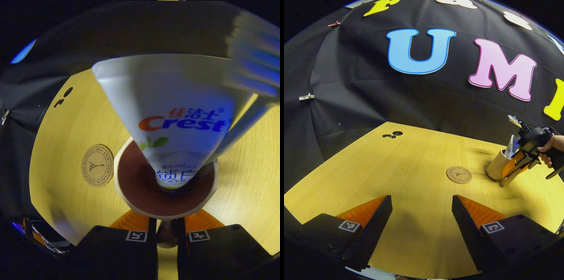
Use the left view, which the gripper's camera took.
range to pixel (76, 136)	29.9 cm
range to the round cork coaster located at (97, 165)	24.6 cm
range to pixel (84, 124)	30.0 cm
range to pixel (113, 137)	24.8 cm
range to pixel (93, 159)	25.4 cm
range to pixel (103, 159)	24.3 cm
